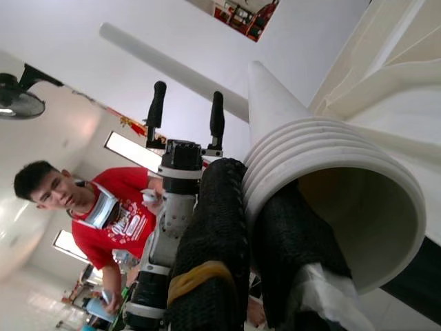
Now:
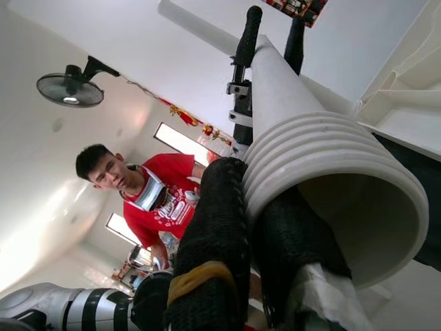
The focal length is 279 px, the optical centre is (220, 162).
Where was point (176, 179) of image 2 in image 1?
[130, 193]
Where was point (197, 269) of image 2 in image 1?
on the gripper
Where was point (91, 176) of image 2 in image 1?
[35, 195]
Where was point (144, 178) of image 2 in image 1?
[95, 195]
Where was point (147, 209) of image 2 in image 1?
[99, 227]
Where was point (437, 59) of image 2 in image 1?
[358, 91]
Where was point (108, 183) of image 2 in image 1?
[54, 201]
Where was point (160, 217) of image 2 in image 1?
[114, 234]
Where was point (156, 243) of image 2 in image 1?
[109, 263]
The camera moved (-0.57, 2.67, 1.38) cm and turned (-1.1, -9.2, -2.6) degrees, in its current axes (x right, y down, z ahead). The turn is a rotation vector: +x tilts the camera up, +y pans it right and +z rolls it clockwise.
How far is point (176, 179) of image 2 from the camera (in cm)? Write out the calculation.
Match in image 1: (130, 193)
Lens distortion: small
With the camera's turn undone = (130, 193) rotated by (1.1, 9.2, 2.6) degrees = (176, 184)
Disparity in y = 184 − 179 = 5 px, too small to triangulate
Depth by eye ≈ 145.3 cm
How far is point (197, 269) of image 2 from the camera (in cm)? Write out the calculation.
Match in image 1: it moves with the camera, so can't triangulate
Depth by eye ≈ 7.0 cm
